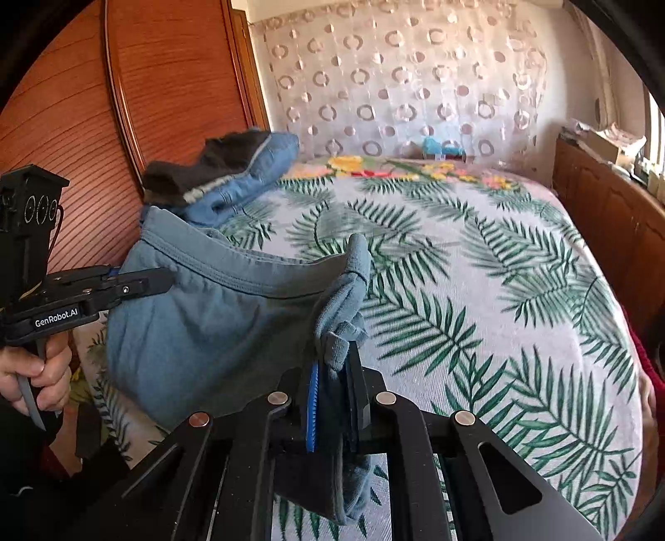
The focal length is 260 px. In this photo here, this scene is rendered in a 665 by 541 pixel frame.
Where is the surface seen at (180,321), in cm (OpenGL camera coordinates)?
(-10.7, -2.0, -18.0)

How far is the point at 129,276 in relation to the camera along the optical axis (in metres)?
0.177

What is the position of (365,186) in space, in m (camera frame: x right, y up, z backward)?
(0.068, 0.184, -0.438)

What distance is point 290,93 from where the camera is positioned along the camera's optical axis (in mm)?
2001

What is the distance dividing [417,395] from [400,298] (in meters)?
0.092

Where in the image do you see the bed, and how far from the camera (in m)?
[478, 291], 0.223 m

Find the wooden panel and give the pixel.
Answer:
(124, 104)

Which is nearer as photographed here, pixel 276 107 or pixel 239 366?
pixel 239 366

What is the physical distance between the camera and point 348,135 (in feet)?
7.013

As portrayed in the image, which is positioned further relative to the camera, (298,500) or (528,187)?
(528,187)

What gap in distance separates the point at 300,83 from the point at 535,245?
98.38 inches

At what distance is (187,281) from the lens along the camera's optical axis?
0.190m

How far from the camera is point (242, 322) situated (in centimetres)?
17.5

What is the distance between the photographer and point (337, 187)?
0.457 metres

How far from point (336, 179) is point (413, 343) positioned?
39.4 cm

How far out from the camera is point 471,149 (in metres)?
1.789

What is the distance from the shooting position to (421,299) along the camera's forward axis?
22.9 centimetres

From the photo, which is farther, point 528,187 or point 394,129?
point 394,129

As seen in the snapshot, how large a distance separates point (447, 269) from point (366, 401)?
0.207 meters
